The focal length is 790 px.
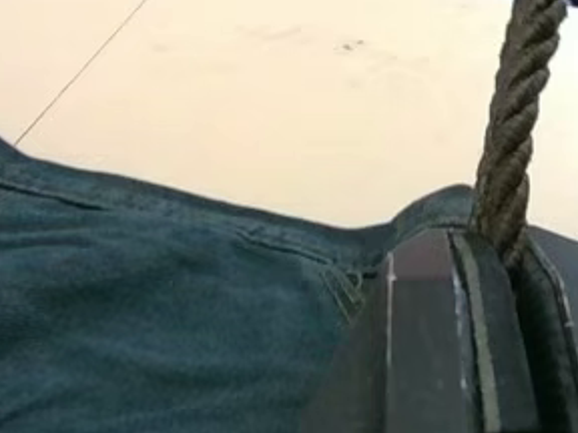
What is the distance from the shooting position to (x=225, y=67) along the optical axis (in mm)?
425

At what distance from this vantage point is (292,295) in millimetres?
256

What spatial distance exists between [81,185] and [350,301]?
0.376ft

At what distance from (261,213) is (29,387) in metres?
0.109

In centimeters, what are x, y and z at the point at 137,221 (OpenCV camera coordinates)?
(-5.1, 0.2, 28.4)

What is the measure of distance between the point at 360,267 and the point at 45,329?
3.91 inches

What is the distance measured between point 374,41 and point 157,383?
307 millimetres

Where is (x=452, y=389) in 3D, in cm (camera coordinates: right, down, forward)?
(1.3, 1.4, 6.0)

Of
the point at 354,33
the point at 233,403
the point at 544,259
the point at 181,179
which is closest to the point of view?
the point at 544,259

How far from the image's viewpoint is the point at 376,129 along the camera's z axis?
37.5cm

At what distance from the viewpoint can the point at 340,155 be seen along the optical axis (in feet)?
1.151

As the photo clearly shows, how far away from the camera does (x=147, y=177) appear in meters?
0.324

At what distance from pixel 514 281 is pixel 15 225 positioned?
232 millimetres

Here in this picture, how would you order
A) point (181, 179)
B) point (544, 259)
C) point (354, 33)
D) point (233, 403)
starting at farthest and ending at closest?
point (354, 33) > point (181, 179) > point (233, 403) > point (544, 259)

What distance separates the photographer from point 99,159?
1.099 ft

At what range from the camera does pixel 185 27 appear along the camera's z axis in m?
0.466

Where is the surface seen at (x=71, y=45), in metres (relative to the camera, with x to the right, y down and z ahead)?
(-0.110, -0.089, 0.433)

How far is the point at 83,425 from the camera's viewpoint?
8.26 inches

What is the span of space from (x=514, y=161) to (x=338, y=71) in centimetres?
35.8

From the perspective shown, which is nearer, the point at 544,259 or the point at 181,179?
the point at 544,259

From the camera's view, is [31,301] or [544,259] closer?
[544,259]

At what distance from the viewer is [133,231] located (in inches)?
10.97
